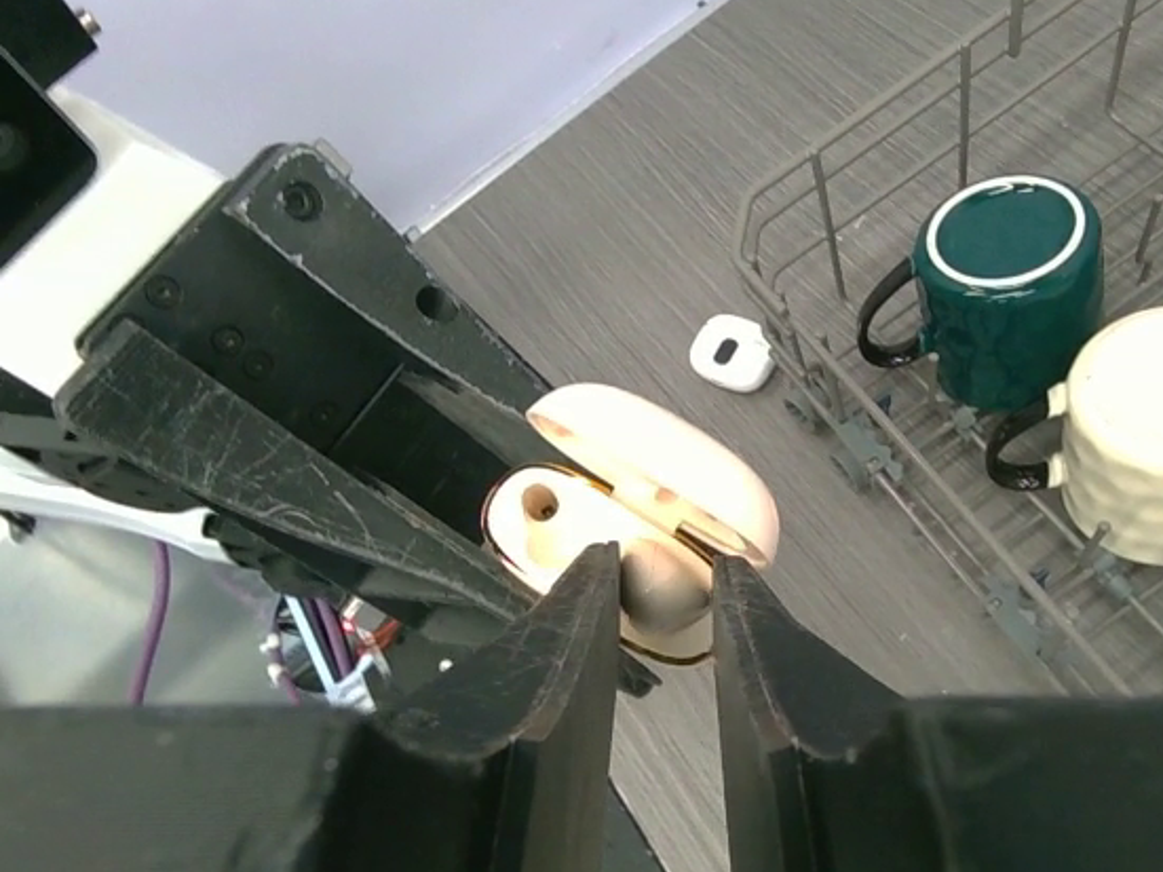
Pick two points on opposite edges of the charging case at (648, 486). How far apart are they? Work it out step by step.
Real span ≈ 5.3 cm
Opposite edges: (493, 491), (764, 484)
Span in pixels = sqrt((764 - 493)^2 + (491 - 484)^2) = 271 px
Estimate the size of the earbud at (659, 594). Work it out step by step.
Real span ≈ 1.7 cm
Opposite edges: (623, 558), (689, 624)
Span in pixels = sqrt((689 - 623)^2 + (624 - 558)^2) = 93 px
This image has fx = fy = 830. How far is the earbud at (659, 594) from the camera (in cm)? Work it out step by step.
Distance = focal length * real span / span in pixels = 830 * 1.7 / 93 = 15.2 cm
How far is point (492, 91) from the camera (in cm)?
68.0
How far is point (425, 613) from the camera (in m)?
0.206
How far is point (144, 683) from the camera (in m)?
0.550
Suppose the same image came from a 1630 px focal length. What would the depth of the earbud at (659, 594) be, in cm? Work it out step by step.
Distance = focal length * real span / span in pixels = 1630 * 1.7 / 93 = 29.8 cm
